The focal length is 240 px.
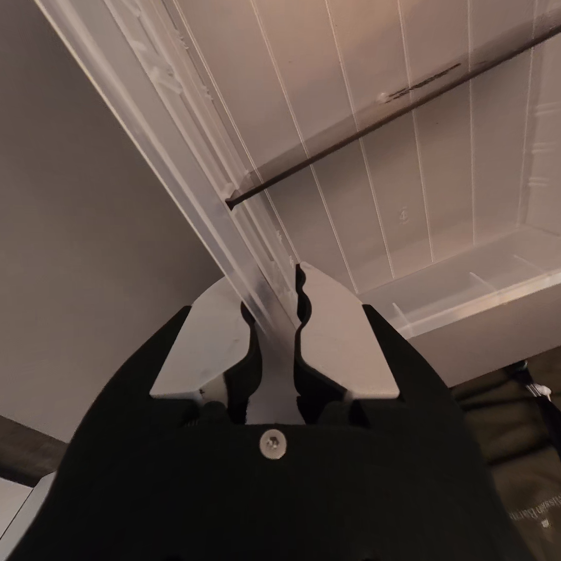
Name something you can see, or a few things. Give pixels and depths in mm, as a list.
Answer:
- dark partition [379, 121]: 145 mm

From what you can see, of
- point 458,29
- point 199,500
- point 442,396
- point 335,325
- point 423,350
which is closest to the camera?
point 199,500

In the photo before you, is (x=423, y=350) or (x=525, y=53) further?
(x=423, y=350)

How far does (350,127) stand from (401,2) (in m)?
0.06

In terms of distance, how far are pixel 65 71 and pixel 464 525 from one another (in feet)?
0.74

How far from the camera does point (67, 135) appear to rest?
0.14m

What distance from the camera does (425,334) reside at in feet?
0.81

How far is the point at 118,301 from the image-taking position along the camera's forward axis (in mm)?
197

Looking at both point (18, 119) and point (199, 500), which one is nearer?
point (199, 500)

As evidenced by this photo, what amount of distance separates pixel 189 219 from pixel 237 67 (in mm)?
115

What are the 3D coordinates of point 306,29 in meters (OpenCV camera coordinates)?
(0.014, -0.132, 0.124)

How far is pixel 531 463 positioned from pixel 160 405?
45.3 centimetres

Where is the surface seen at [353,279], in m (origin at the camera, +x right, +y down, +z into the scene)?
(0.064, -0.001, 0.206)

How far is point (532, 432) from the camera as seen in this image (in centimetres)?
30.3

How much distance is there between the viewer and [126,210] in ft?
0.53

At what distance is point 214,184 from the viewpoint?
0.306ft

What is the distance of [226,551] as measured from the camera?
38mm

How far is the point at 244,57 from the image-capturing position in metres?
0.13
